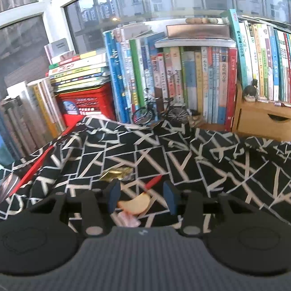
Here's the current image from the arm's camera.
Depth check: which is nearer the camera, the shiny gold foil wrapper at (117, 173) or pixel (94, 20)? The shiny gold foil wrapper at (117, 173).
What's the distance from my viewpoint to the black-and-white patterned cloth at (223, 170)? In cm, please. 34 centimetres.
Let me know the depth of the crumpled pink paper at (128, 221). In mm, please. 285 millimetres.
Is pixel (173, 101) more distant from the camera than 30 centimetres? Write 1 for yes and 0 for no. 1
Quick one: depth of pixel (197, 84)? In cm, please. 44 centimetres.
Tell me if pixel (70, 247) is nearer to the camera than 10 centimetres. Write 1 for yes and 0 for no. 1
